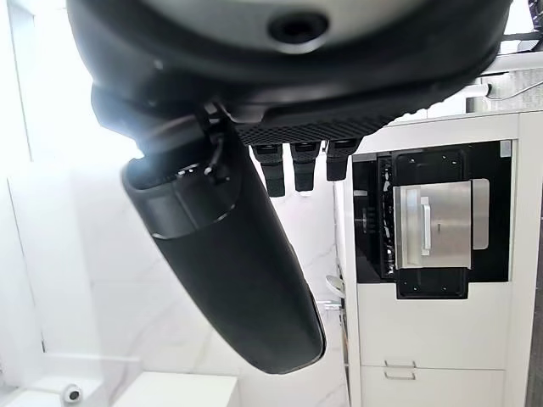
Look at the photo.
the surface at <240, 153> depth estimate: 66mm.
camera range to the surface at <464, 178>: 788mm.
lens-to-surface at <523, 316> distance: 969mm.
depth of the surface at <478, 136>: 911mm.
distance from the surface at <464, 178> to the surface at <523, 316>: 662mm.
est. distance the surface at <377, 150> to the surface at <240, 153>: 1037mm.
